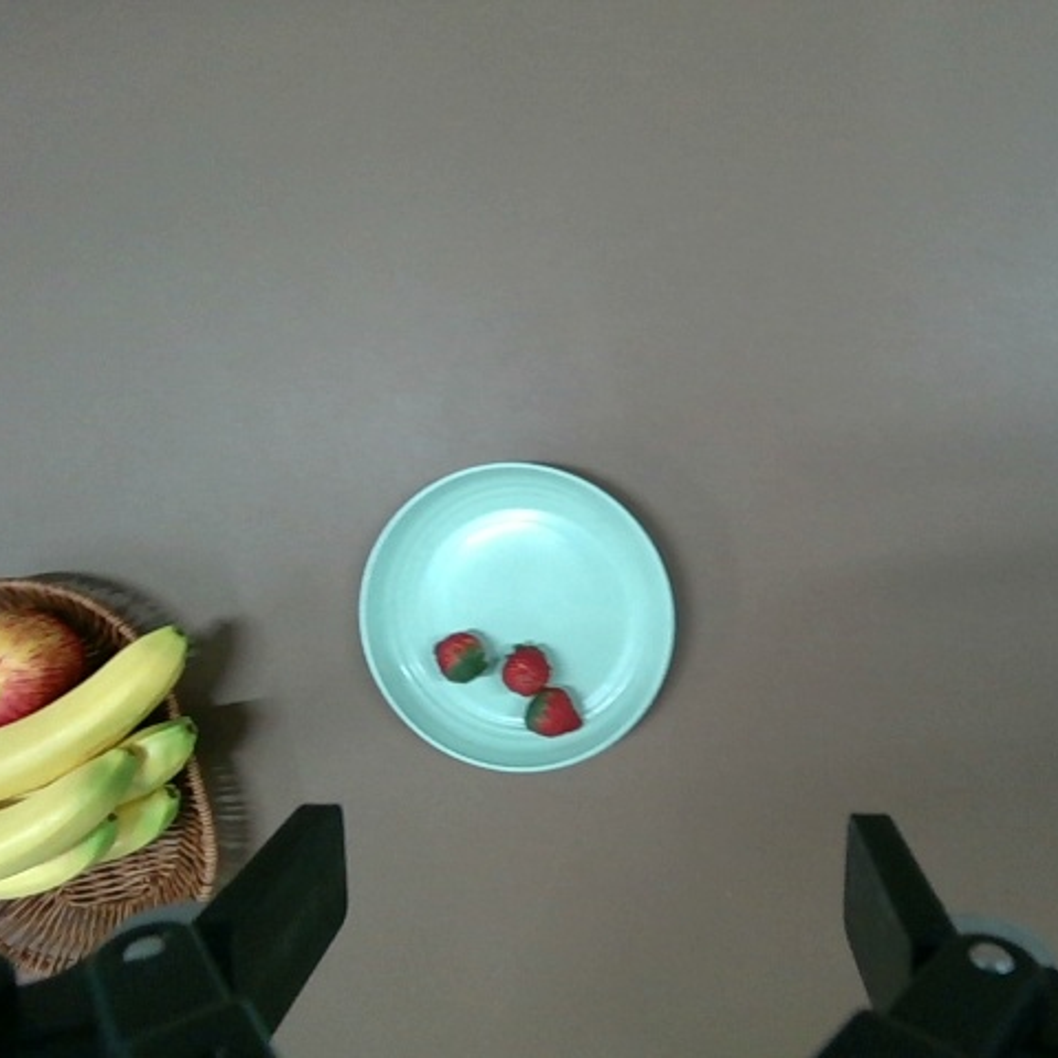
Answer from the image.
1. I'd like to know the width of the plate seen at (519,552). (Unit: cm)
About 19.9 centimetres
